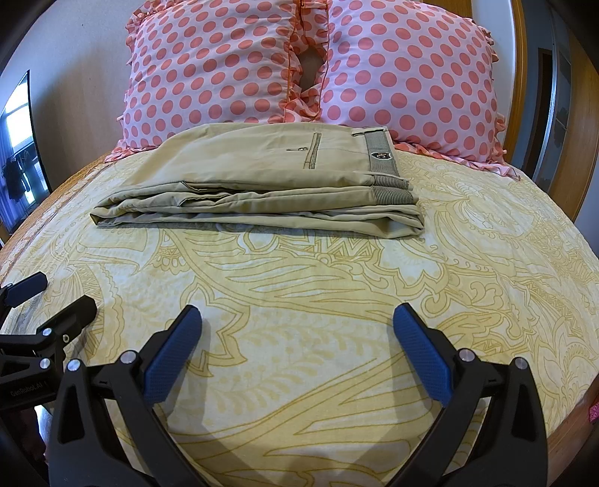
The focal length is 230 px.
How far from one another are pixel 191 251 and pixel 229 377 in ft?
0.320

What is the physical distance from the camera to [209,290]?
0.130 m

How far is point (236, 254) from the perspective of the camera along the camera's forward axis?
15.4 cm

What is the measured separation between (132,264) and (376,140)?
305 mm

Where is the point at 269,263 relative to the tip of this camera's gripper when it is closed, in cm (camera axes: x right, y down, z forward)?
(-2.1, -2.7, 1.8)

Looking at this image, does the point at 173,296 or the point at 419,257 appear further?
the point at 419,257

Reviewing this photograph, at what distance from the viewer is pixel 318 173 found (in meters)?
0.177

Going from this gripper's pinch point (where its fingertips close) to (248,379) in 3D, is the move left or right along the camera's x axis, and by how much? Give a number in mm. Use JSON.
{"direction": "left", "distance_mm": 25}

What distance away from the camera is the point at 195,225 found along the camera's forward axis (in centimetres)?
17.8

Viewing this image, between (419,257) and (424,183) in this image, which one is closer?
(419,257)

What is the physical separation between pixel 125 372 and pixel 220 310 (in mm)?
69

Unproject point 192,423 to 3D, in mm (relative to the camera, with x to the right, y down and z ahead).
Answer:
(-48, 79, 71)

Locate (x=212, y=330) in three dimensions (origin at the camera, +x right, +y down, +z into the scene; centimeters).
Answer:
(-4.6, 4.4, 11.0)

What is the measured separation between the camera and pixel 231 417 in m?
0.076

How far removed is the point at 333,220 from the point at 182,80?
1.433 ft

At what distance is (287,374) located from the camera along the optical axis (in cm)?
9.4

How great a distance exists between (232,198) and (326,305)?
0.105 meters

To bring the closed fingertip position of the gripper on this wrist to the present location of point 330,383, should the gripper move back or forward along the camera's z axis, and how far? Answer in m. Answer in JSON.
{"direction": "back", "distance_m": 0.039}

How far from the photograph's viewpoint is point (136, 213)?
0.577 ft

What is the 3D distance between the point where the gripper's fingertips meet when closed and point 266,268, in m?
0.035

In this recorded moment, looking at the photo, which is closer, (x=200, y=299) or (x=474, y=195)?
(x=200, y=299)

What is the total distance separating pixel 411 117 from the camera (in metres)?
0.312

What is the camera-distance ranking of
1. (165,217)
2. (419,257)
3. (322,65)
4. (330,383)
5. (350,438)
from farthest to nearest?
(322,65) → (165,217) → (419,257) → (330,383) → (350,438)

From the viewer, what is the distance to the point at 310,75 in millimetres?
398

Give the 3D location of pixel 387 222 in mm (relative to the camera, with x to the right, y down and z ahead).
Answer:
(68, -19, 167)

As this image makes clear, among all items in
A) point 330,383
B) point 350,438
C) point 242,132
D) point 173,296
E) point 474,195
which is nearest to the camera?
point 350,438

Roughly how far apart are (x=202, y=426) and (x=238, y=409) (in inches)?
0.78
